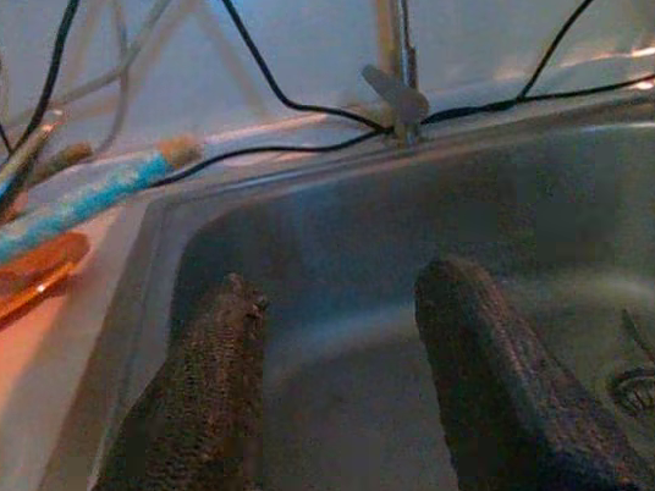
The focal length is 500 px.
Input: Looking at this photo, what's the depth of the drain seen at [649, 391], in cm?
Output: about 40.8 centimetres
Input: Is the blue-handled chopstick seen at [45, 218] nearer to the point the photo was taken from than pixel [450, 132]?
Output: yes
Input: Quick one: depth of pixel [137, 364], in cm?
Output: about 21.7 centimetres
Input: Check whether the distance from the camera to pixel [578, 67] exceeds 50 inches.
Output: no
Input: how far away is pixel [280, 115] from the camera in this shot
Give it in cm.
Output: about 50.4 centimetres
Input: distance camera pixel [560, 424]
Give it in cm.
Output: about 6.0 centimetres
